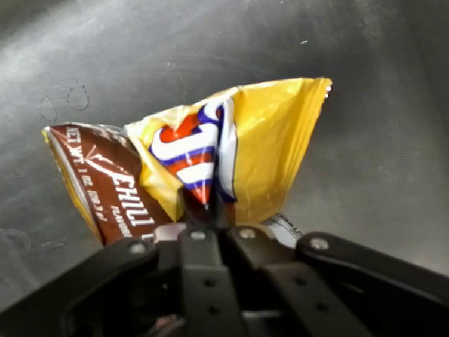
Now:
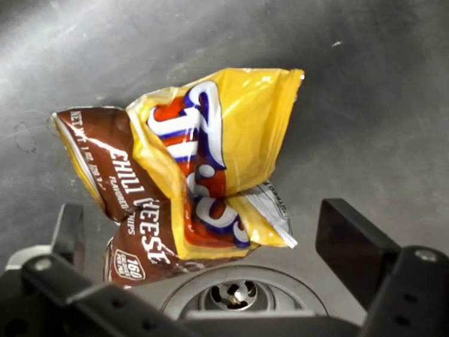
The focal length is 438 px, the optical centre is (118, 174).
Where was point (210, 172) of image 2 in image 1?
moved
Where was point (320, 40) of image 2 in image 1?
[291, 39]
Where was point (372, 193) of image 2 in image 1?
[329, 164]
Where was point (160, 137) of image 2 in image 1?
moved
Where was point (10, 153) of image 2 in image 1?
[35, 121]
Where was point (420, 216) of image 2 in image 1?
[366, 185]
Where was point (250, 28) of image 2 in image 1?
[235, 27]
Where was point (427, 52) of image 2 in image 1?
[373, 51]
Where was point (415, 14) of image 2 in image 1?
[364, 21]
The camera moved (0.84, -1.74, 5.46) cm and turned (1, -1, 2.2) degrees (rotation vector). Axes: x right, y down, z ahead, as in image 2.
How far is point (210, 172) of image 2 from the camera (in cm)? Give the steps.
In image 1: it moved, so can't triangulate
Estimated depth ≈ 17.7 cm
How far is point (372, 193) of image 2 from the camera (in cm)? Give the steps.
In image 1: (329, 164)
Lens distortion: small
With the camera's turn undone = (329, 164) rotated by (-1, 1, -2.2) degrees = (338, 163)
Parallax in x = 338 − 372 = -34 px
Pixels from centre = 338 − 118 = 220 px
Depth = (focal length × move right − pixels from centre × move ahead) / parallax = (438 × 0.84 − 220 × 5.46) / (-34) = (367.92 − 1201.2) / (-34) = -833.28 / (-34) = 24.5 cm
